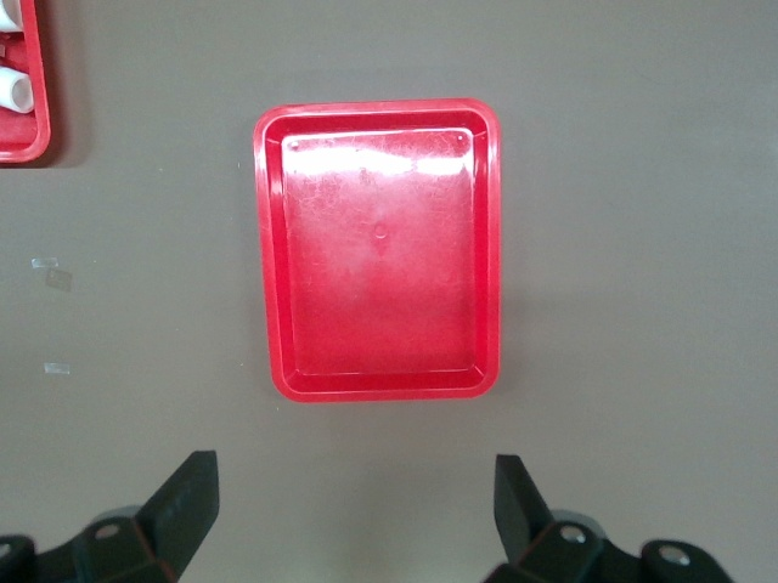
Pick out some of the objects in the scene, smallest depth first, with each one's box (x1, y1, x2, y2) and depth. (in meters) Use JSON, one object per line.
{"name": "red plastic tray", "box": [0, 0, 51, 163], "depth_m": 0.523}
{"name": "red plastic tray", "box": [254, 98, 500, 402], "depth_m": 0.543}
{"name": "clear tape piece", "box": [32, 257, 58, 270], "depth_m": 0.558}
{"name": "clear tape piece", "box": [44, 363, 71, 375], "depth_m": 0.579}

